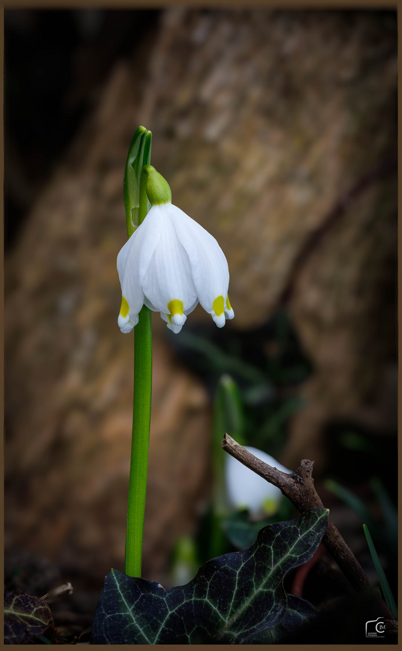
Based on this photo, what's the distance between the flower stalk at column 140, row 360 and the dark green ivy leaf at column 211, row 592 (mm)? Reply in plain English. -> The 3D distance between the flower stalk at column 140, row 360 and the dark green ivy leaf at column 211, row 592 comes to 61 mm.
camera to the dark green ivy leaf at column 211, row 592 distance pls
Answer in mm. Reply in plain English. -> From where the picture was taken, the dark green ivy leaf at column 211, row 592 is about 147 mm away.
How far does the camera sit from the flower stalk (mm)? Reply in plain English. -> The range from the camera to the flower stalk is 146 mm.
What distance separates the drooping flower head at column 170, row 266 from the spot at pixel column 140, row 251 (mm)? Reply in plain English. -> Taking depth into account, the drooping flower head at column 170, row 266 and the spot at pixel column 140, row 251 are 8 mm apart.
Please tell me the depth of the drooping flower head at column 170, row 266 as seen from the camera. Answer in mm. Reply in plain English. -> The drooping flower head at column 170, row 266 has a depth from the camera of 137 mm.
From where this photo was taken, how far away is the spot at pixel column 161, row 297 (mm)? Reply in plain English. -> From the lens, the spot at pixel column 161, row 297 is about 137 mm away.
